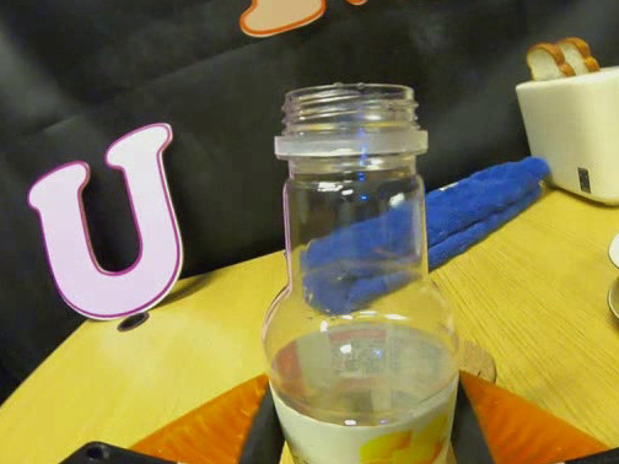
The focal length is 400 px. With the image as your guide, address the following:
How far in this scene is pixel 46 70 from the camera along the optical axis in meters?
0.466

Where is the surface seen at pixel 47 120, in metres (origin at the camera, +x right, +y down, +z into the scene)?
(-0.423, -0.186, 0.496)

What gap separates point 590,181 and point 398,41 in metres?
0.327

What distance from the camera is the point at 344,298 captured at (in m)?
0.100

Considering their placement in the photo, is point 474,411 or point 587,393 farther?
point 587,393

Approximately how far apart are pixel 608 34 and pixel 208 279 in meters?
0.758

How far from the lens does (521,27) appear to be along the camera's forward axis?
0.449 metres

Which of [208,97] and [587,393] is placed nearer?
[587,393]

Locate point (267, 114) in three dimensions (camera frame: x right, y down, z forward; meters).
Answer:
(-0.060, -0.177, 0.504)

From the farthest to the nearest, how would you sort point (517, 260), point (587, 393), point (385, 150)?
1. point (517, 260)
2. point (587, 393)
3. point (385, 150)

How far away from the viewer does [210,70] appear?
1.577 ft

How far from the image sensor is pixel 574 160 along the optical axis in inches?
14.11

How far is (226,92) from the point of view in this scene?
49.3 cm

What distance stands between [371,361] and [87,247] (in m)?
0.574

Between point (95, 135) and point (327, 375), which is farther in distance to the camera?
point (95, 135)

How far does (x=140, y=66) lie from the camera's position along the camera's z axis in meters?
0.476

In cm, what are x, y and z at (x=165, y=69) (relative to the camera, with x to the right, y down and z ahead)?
(-20.9, -25.0, 47.8)

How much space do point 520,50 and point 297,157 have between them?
55.7cm

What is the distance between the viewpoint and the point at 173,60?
47.4 cm

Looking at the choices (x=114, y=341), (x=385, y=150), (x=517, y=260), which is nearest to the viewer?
(x=385, y=150)

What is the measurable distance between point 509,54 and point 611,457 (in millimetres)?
586

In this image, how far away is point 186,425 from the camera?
104 mm

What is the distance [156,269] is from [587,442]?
0.555m
